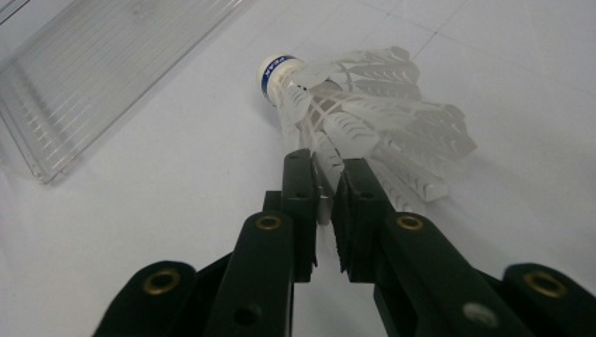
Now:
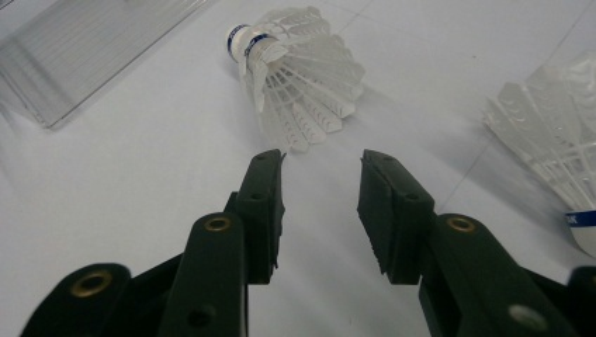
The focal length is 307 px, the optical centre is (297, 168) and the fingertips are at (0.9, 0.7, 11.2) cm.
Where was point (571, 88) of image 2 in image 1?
out of view
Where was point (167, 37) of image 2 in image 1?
[184, 61]
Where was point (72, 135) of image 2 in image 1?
[73, 191]
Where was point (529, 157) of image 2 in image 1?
out of view
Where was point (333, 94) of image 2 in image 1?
[416, 166]
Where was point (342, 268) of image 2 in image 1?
out of view
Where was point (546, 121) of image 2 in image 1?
out of view
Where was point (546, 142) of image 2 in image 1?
out of view
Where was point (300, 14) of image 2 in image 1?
[374, 54]
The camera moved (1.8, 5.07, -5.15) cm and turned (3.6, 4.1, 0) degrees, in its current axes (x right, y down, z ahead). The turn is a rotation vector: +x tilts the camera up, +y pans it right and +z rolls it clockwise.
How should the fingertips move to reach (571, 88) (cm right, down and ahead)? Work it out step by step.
In image 1: out of view, so can't triangulate
Depth by eye ≈ 11.2 cm
Right of the camera = (x − centre x) × depth / focal length = (571 − 297) × 11.2 / 307 = 10.0 cm
Down from the camera = (y − centre y) × depth / focal length = (88 − 168) × 11.2 / 307 = -2.9 cm
From the fingertips = (right, down, depth) − fingertips = (10.0, -2.9, 11.2) − (0.9, 0.7, 11.2) = (9.1, -3.6, 0.0) cm
If I closed now, would that point be between the fingertips? no
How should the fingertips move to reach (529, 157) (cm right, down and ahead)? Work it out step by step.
In image 1: out of view, so can't triangulate
Depth by eye ≈ 13.5 cm
Right of the camera = (x − centre x) × depth / focal length = (529 − 297) × 13.5 / 307 = 10.2 cm
Down from the camera = (y − centre y) × depth / focal length = (157 − 168) × 13.5 / 307 = -0.5 cm
From the fingertips = (right, down, depth) − fingertips = (10.2, -0.5, 13.5) − (0.9, 0.7, 11.2) = (9.3, -1.2, 2.3) cm
If I closed now, would that point be between the fingertips? no
